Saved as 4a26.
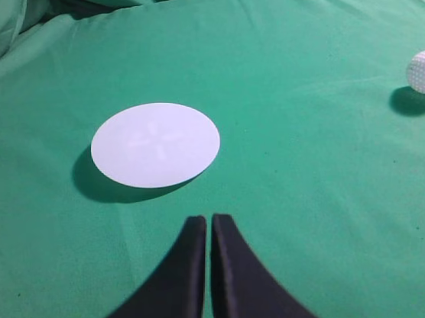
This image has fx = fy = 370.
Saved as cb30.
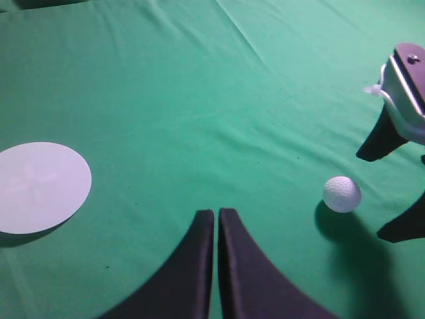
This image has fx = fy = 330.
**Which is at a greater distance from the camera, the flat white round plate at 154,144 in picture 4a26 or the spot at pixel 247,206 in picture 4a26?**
The flat white round plate at 154,144 in picture 4a26.

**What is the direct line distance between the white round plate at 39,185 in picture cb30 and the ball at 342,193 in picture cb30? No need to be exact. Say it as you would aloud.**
Thirty-three centimetres.

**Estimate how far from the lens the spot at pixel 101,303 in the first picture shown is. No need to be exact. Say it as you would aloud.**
Twenty-four centimetres.

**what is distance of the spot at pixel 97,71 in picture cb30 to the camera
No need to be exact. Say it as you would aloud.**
Fifty-one centimetres.

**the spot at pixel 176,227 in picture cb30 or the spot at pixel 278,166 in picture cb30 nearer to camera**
The spot at pixel 176,227 in picture cb30.

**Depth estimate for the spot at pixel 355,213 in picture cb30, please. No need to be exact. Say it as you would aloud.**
Thirty-seven centimetres.

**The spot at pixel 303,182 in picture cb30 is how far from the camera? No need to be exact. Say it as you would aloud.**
Forty centimetres.

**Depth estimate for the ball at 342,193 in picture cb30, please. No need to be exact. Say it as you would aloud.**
Thirty-four centimetres.

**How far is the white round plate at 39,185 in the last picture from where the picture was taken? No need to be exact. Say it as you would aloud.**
Thirty-six centimetres.

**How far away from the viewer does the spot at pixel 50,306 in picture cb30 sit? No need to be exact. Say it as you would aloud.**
Twenty-nine centimetres.

